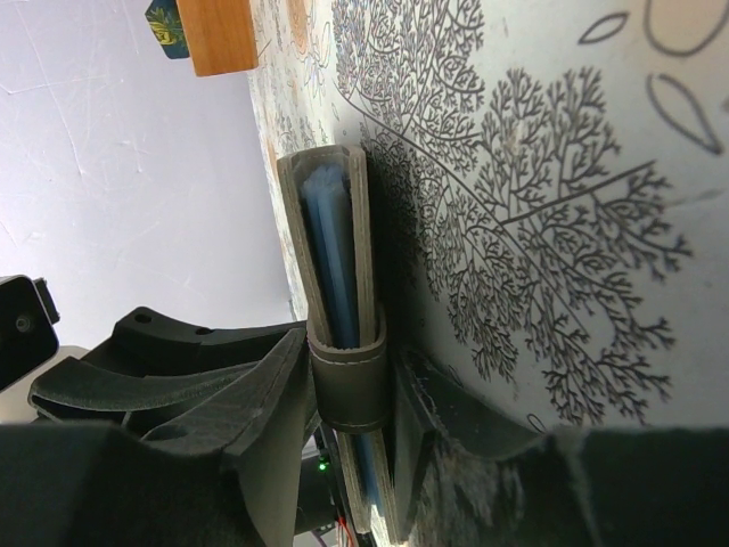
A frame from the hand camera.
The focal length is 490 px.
the card holder near (329, 252) depth from viewpoint (millimetres):
118
which farther pixel (368, 88) vs pixel (120, 125):
pixel (120, 125)
distance between the card holder near (329, 252) and pixel (535, 506) (millimetres):
87
camera-to-pixel (125, 132) distance (millimetres):
567
pixel (482, 409) vs pixel (535, 506) farther:
pixel (482, 409)
pixel (194, 154) z distance from camera (millimetres):
597
lens-to-pixel (563, 133) distance (millimetres):
58
